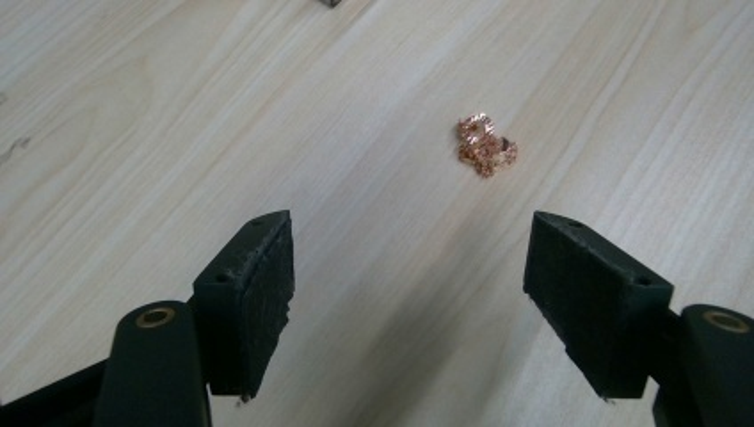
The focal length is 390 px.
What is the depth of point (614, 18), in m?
0.163
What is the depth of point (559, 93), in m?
0.154
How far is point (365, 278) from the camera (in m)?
0.138
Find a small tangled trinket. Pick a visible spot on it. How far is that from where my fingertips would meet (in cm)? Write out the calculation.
Where the fingertips would meet: pixel (410, 239), depth ≈ 11.4 cm
Small tangled trinket: pixel (484, 146), depth ≈ 14.8 cm
Ahead = object depth - fingertip depth = 14.8 - 11.4 = 3.4 cm
Right of the fingertips ≈ 3.2 cm
Down from the fingertips ≈ -3.3 cm
Total distance = sqrt(ahead^2 + right^2 + down^2) = sqrt(3.4^2 + 3.2^2 + (-3.3)^2) = 5.7 cm
